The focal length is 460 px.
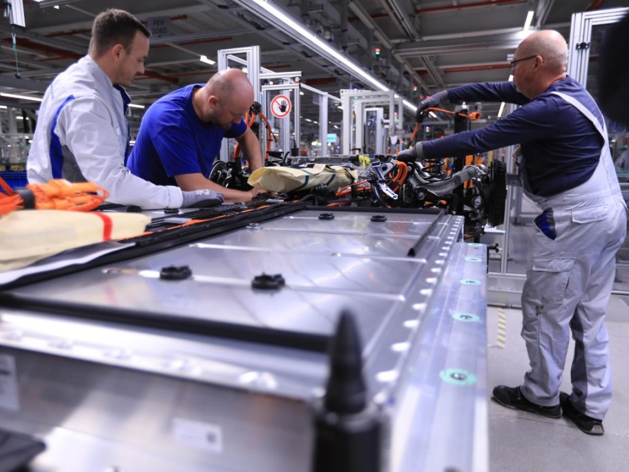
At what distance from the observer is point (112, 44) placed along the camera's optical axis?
198cm

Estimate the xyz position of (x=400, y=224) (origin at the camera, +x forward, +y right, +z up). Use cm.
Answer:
(172, 32, 4)

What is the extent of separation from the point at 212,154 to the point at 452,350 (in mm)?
2398

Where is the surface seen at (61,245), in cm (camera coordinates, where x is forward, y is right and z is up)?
(89, -50, -2)

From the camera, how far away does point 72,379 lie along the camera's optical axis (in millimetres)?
587

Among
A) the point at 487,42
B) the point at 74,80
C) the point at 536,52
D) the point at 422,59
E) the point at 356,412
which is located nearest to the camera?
the point at 356,412

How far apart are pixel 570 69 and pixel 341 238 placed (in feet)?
12.0

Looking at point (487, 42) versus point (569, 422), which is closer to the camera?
point (569, 422)

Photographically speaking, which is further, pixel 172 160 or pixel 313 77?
pixel 313 77

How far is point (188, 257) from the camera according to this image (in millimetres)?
1114

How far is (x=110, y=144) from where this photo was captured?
5.88ft

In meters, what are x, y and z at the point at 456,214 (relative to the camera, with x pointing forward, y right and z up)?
(2.62, 0.80, 0.12)

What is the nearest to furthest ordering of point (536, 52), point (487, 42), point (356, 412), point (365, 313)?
point (356, 412) < point (365, 313) < point (536, 52) < point (487, 42)

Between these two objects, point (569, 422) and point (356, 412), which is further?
point (569, 422)

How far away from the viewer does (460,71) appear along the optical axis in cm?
1392

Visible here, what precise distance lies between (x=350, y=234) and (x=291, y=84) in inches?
249

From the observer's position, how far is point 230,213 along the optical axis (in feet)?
5.64

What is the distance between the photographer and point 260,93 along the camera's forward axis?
23.3 feet

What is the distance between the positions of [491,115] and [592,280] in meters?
21.3

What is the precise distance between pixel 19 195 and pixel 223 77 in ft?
5.78

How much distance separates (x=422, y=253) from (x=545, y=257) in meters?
1.58

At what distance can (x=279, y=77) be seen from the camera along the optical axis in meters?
7.20

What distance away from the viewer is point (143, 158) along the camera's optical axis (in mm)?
2615
